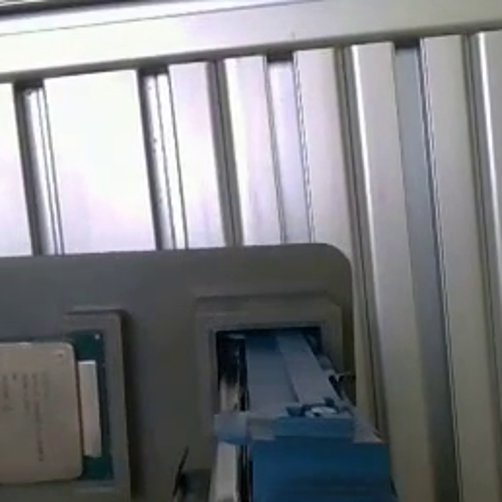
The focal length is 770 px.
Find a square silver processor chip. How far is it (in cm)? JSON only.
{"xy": [12, 390], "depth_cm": 23.3}
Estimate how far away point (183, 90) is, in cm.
25.3
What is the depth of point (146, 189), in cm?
25.3
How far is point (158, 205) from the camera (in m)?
0.254
